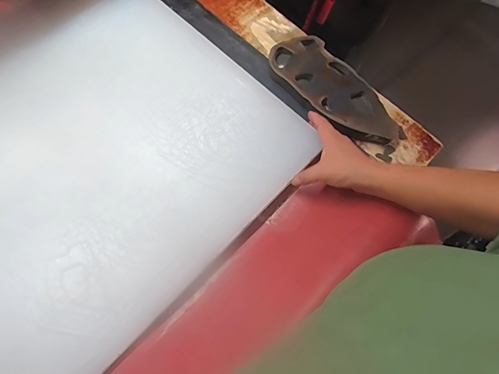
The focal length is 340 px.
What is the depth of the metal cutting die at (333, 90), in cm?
56.7
